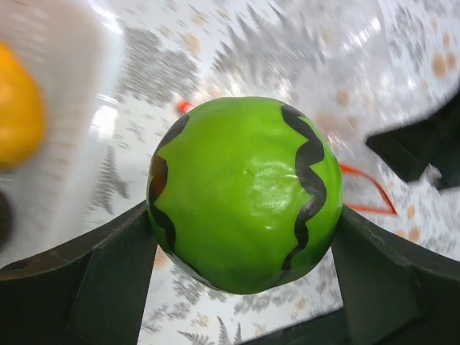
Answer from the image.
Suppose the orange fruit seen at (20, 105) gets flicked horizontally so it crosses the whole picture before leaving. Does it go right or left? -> Right.
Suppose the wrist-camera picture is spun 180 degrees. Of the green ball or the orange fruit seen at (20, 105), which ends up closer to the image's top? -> The green ball.
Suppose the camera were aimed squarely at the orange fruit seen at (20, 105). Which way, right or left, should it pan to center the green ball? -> Right.
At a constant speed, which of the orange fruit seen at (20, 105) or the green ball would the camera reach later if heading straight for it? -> The orange fruit.
